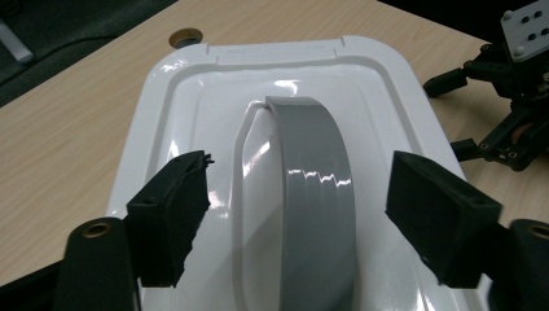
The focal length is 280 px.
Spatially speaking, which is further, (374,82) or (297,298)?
(374,82)

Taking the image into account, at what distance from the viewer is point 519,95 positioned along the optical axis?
0.24m

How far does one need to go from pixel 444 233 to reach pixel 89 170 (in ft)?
1.08

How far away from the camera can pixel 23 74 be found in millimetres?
1301

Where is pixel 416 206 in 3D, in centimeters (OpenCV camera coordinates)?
(4.1, 1.5, 8.2)

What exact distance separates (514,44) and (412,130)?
143 millimetres

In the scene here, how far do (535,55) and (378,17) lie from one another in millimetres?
252

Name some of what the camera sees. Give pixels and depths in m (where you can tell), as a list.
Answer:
- grey handle (317, 188)
- white lid (194, 84): 0.185 m

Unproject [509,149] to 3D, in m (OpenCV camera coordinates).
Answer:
(0.201, -0.005, 0.238)

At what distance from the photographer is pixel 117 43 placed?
0.41 m

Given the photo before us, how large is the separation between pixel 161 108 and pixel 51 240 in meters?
0.20

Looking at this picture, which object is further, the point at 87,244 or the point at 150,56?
the point at 150,56

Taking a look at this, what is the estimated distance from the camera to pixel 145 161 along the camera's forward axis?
0.15 metres

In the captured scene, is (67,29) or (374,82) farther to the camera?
(67,29)

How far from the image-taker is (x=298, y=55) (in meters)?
0.19

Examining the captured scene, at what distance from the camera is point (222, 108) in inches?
7.06

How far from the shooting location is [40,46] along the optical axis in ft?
4.62

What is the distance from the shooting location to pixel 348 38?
19.3 centimetres
